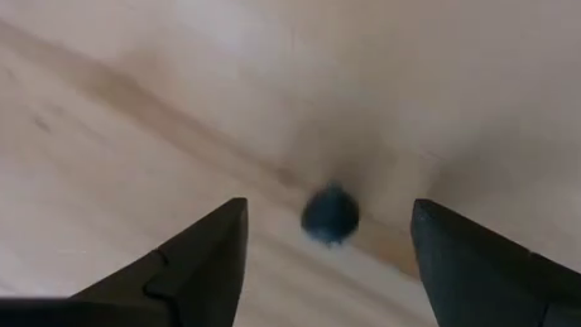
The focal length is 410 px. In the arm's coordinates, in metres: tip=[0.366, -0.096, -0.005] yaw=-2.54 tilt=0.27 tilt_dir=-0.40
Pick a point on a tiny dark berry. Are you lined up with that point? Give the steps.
Tiny dark berry: at (332, 217)
Going straight down, the gripper lands at: (339, 220)
Offset right in the image ≈ -0.002 m
Offset up in the image ≈ 0.001 m
Image right, in the arm's axes = (cos(yaw), sin(yaw)) = (cos(-2.54), sin(-2.54)) = (-0.824, -0.566)
Image up, in the arm's axes = (-sin(yaw), cos(yaw)) = (0.566, -0.824)
Move = offset right × image right + offset up × image up = -0.002 × (-0.824, -0.566) + 0.001 × (0.566, -0.824) = (0.002, 0.000) m
Target = tip + move = (0.366, -0.096) + (0.002, 0.000) = (0.368, -0.096) m
Length of the move = √(0.002² + 0.000²) = 0.002 m
Lined up (within 0.02 m)? 0.002 < 0.02, so yes
